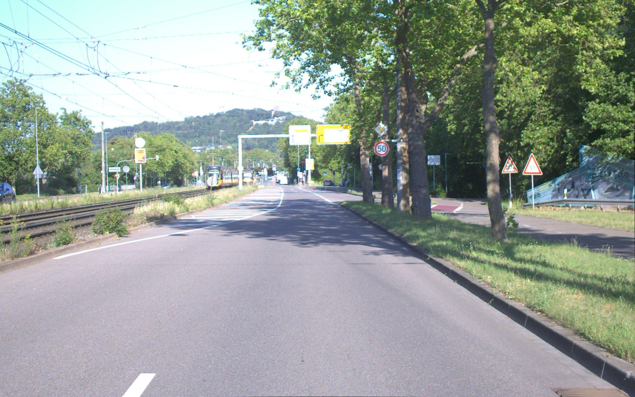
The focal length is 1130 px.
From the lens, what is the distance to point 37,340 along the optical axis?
35.0ft

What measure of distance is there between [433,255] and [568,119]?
50.6 metres

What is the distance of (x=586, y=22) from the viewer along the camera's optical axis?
36.1 meters

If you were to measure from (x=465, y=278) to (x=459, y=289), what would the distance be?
1195mm

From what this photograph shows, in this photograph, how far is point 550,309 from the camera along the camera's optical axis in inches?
464

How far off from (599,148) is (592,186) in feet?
12.4

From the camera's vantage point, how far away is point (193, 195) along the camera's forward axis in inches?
1901

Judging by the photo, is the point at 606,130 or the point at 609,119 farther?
the point at 606,130

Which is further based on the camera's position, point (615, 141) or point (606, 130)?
point (606, 130)

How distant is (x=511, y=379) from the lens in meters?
8.78

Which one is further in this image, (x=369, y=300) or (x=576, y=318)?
(x=369, y=300)

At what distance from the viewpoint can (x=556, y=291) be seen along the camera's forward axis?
1301cm

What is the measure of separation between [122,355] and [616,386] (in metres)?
4.14

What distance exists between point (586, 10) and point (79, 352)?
28.5 metres

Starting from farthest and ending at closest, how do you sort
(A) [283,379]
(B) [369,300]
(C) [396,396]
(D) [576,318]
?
(B) [369,300] → (D) [576,318] → (A) [283,379] → (C) [396,396]

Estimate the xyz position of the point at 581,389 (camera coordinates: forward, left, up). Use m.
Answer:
(8.46, -1.99, -1.44)

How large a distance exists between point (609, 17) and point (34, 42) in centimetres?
2262

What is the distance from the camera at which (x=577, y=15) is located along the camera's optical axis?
36465mm

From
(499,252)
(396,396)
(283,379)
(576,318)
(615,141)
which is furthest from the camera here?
(615,141)

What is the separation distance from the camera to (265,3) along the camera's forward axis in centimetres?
4969

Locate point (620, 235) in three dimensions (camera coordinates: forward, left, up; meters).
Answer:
(30.04, -8.09, -1.08)

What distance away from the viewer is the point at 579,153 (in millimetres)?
67739

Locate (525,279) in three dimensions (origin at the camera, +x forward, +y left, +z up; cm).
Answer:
(1509, -280, -112)
